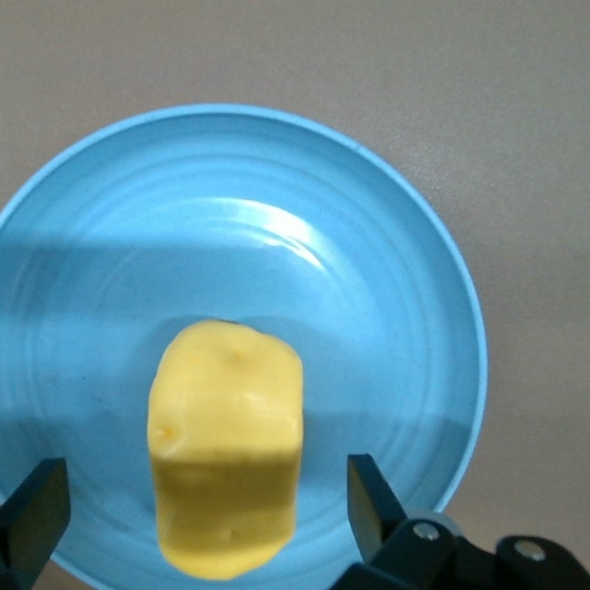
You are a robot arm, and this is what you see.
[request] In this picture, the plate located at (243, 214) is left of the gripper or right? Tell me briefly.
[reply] Right!
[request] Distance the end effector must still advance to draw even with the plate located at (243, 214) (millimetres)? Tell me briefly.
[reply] Close to 35mm.
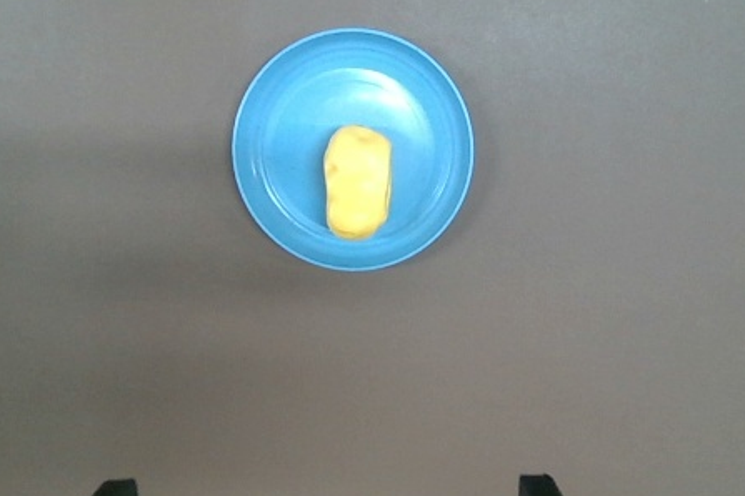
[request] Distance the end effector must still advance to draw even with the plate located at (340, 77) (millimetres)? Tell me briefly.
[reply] Close to 385mm.
